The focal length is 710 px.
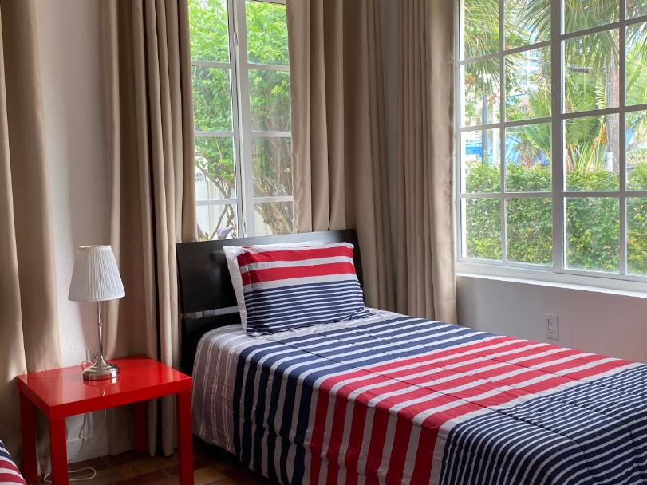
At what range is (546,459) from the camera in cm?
173

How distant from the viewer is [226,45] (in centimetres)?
351

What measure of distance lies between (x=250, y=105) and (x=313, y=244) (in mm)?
780

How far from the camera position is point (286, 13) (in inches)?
142

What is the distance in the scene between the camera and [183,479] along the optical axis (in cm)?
275

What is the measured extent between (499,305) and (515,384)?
126 centimetres

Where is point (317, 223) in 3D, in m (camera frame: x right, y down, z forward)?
(-0.03, -0.10, 3.70)

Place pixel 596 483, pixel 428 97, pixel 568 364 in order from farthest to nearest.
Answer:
pixel 428 97 → pixel 568 364 → pixel 596 483

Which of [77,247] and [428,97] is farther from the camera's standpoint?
[428,97]

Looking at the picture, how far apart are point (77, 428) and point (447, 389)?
1.72 m

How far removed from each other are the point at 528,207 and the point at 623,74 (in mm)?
751

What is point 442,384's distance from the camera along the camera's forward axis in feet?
7.58

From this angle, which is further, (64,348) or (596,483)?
(64,348)

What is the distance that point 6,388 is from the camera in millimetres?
2802

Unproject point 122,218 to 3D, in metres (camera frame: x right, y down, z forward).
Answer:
(-0.90, -0.11, 3.14)

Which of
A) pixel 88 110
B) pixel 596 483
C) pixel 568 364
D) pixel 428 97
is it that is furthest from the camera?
pixel 428 97

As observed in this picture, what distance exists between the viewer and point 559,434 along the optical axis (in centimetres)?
184

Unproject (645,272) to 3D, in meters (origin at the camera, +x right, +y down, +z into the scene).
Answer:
(1.35, 0.12, 3.02)

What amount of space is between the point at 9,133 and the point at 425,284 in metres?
2.11

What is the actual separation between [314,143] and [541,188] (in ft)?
3.75

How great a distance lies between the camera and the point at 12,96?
9.16 ft

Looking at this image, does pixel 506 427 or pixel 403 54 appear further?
pixel 403 54

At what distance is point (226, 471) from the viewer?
9.59 ft
